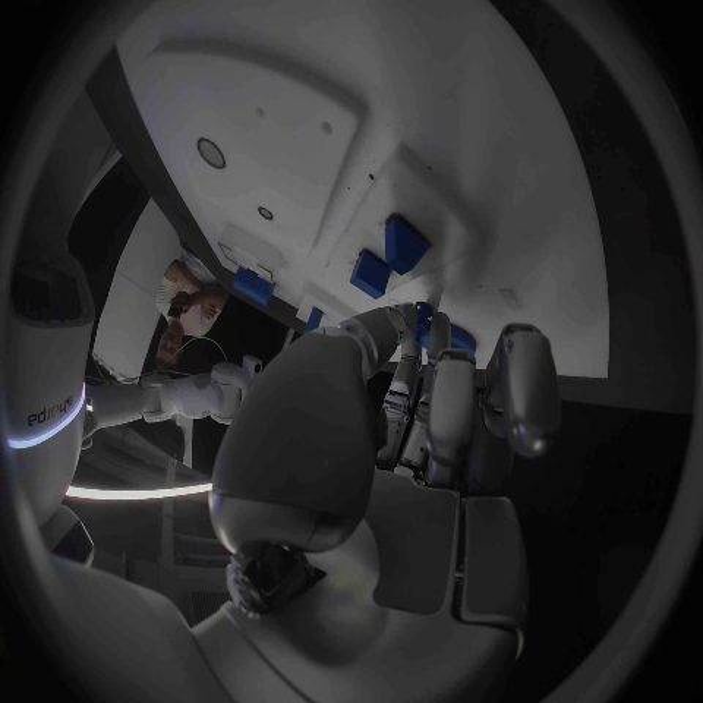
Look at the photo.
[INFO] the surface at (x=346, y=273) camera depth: 146 millimetres
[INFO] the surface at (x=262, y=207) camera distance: 110 millimetres
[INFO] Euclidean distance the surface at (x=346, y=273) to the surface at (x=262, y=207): 72 millimetres
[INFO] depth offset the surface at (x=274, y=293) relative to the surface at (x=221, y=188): 226 millimetres
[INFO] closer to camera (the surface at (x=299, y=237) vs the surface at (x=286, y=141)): the surface at (x=286, y=141)
